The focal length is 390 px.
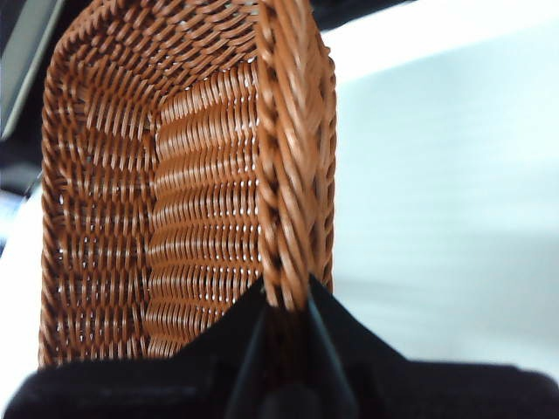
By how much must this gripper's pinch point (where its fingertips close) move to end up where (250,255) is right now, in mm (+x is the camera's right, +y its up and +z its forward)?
(-19, 6, 76)

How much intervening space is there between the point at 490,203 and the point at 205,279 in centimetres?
20.1

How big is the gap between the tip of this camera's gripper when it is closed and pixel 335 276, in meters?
0.21

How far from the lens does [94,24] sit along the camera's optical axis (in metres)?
0.21

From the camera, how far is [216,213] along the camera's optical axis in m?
0.22

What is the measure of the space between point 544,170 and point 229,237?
212 mm

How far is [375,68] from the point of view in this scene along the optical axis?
38.1 cm

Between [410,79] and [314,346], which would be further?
[410,79]

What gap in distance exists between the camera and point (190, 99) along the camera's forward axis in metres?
0.24

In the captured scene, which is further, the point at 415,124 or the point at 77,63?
the point at 415,124

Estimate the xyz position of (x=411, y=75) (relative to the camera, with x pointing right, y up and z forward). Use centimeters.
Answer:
(11.2, 11.9, 35.2)

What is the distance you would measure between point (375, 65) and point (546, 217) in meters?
0.21

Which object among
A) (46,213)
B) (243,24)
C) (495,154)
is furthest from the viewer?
(495,154)

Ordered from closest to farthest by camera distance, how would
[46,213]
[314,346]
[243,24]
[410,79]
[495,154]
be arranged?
1. [314,346]
2. [243,24]
3. [46,213]
4. [495,154]
5. [410,79]

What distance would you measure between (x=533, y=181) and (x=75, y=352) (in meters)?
0.30

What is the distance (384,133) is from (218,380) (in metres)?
0.32

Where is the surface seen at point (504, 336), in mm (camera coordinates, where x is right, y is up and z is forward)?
(136, -80, 246)

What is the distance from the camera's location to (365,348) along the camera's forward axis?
0.276 feet

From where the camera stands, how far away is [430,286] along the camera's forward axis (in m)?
0.28

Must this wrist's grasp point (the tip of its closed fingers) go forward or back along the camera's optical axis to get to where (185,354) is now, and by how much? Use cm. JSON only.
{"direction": "back", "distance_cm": 4.3}

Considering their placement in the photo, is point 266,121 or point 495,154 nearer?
point 266,121

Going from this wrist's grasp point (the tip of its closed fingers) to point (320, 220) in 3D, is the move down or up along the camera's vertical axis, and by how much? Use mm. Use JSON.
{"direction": "up", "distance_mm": 26}

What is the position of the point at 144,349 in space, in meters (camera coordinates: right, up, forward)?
(-0.089, -0.088, 0.247)

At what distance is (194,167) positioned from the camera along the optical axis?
23.5 cm

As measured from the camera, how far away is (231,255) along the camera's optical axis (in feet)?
0.68

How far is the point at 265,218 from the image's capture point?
4.38 inches

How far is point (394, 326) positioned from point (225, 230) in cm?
15.5
